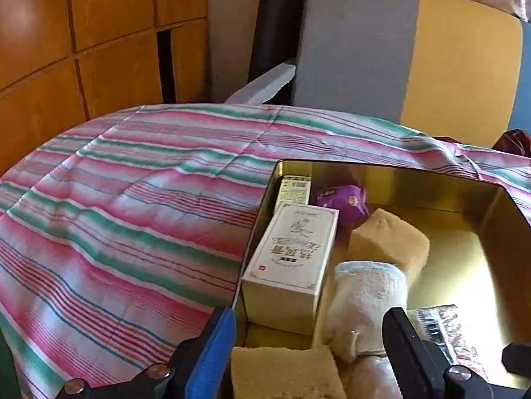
**Question:** Is the white box @ (283, 276) farther from the camera than the purple packet @ (347, 200), or is it the other way around?
**Answer:** The purple packet

**Question:** Would a ruler show the white box @ (283, 276) as wider than 25 millimeters? Yes or no?
**Answer:** Yes

**Question:** distance from camera to the golden tray? A rough figure will do.
**Answer:** 292 millimeters

**Question:** How far is the yellow sponge @ (382, 238) from me, looking through this camera? A rough figure will do.
**Answer:** 262 millimeters

